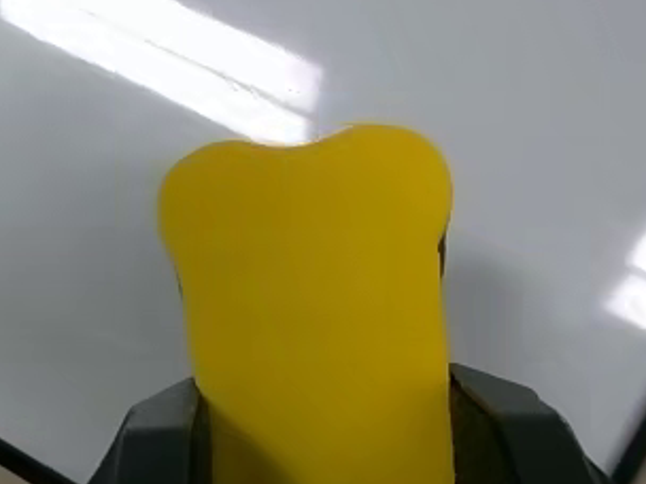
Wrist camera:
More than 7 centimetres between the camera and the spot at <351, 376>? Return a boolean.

True

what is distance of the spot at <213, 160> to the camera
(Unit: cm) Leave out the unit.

10

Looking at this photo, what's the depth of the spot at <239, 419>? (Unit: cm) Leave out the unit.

9

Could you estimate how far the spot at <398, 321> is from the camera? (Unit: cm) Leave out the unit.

10

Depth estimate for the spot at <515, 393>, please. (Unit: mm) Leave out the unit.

88

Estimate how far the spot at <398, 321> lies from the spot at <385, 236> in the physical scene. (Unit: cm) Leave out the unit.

1

